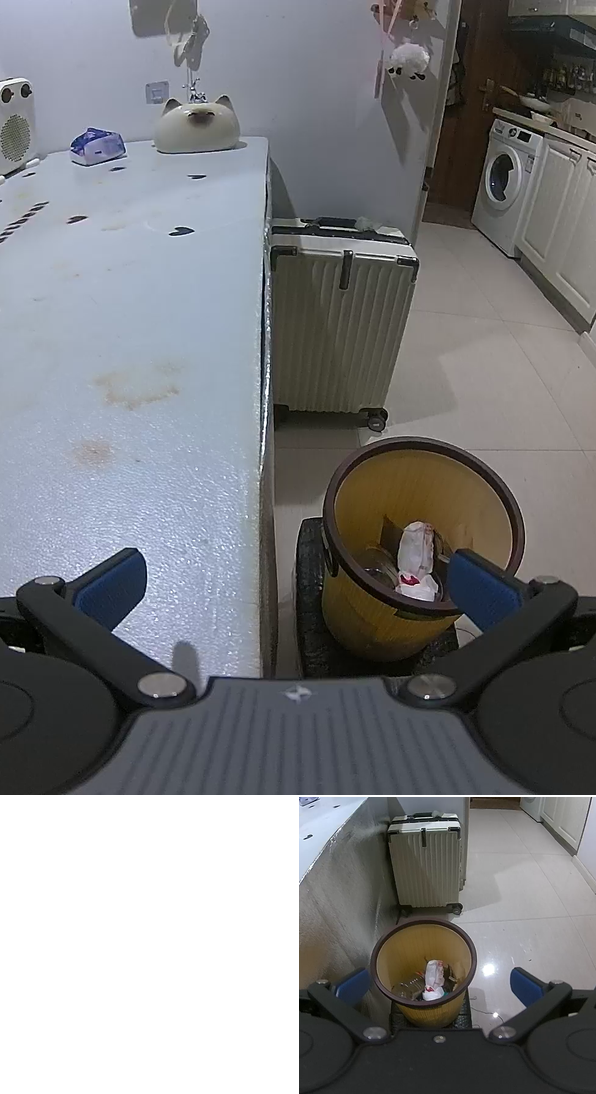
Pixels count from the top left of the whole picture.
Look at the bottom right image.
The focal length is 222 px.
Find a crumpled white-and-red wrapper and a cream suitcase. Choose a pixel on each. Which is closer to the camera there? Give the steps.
Crumpled white-and-red wrapper: at (433, 976), depth ≈ 58.5 cm
Cream suitcase: at (425, 862), depth ≈ 105.6 cm
Comparison: 58.5 < 105.6
Answer: crumpled white-and-red wrapper
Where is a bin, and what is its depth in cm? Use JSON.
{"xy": [418, 1008], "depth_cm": 44.8}
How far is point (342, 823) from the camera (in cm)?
50.6
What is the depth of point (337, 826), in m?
0.49
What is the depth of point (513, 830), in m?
2.13
